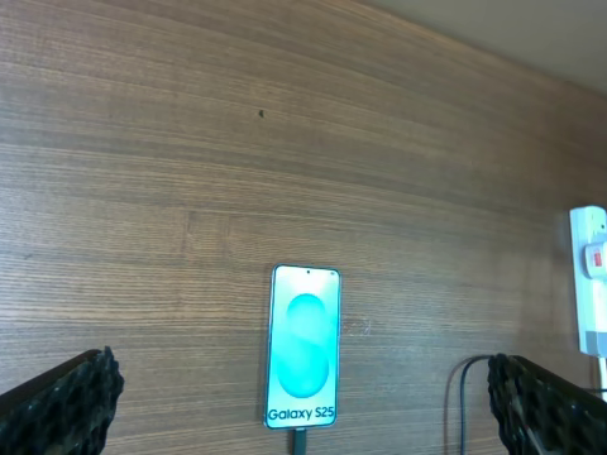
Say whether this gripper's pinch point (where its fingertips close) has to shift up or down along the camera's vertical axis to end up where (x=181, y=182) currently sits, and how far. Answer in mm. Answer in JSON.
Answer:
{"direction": "up", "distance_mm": 74}

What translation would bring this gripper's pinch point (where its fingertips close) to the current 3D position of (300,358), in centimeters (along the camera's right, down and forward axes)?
(-0.3, 8.6, 28.0)

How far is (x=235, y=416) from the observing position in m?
0.351

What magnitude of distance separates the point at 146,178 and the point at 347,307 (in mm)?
225

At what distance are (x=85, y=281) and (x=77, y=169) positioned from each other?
91 mm

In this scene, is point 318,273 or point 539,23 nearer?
point 318,273

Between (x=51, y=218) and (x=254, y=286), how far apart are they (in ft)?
0.571

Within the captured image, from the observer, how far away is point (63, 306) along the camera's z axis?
31.5 centimetres

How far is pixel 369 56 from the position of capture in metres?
0.480

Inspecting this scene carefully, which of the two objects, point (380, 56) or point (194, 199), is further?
point (380, 56)

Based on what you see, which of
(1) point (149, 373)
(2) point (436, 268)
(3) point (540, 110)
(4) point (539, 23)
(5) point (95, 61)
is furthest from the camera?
(3) point (540, 110)

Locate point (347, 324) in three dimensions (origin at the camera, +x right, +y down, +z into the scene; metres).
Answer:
(0.044, 0.096, 0.408)

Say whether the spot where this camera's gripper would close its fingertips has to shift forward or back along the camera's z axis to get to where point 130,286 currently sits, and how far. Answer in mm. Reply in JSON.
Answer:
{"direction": "forward", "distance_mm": 241}

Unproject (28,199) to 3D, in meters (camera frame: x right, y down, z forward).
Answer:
(-0.213, -0.022, 0.319)

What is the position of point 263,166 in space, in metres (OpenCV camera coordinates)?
(-0.039, -0.060, 0.402)

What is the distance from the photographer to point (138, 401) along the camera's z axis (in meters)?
0.324

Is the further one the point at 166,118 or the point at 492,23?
the point at 492,23

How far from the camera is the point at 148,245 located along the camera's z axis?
347 millimetres

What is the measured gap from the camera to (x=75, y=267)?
1.061ft

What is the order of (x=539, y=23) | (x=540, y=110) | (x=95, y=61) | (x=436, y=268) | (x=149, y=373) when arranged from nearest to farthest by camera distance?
(x=149, y=373) → (x=95, y=61) → (x=436, y=268) → (x=539, y=23) → (x=540, y=110)

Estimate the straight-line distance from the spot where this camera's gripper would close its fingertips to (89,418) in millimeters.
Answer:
48

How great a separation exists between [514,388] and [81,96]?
1.237ft

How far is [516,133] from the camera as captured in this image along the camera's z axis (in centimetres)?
56.2

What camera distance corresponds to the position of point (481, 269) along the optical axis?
19.36 inches

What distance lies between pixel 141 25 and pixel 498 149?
0.450 metres

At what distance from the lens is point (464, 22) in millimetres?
522

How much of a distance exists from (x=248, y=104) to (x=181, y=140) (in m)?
0.078
